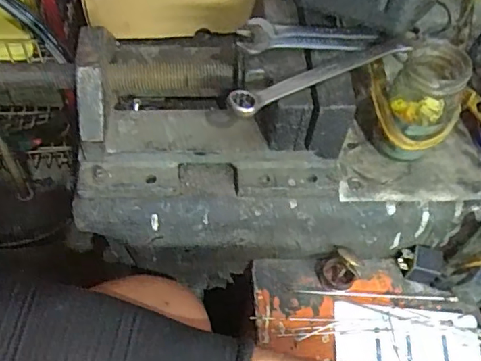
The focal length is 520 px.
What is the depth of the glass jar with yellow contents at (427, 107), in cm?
49.9
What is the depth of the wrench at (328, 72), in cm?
45.9
